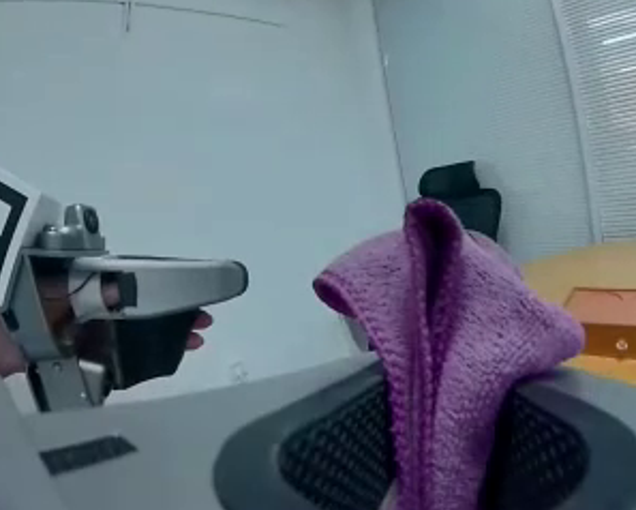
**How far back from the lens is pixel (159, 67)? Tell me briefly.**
About 1.53 m.

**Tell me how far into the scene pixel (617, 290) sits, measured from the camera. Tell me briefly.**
Roughly 0.47 m from the viewpoint.

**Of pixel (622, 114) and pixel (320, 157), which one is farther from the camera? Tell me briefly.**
Pixel (320, 157), by depth.

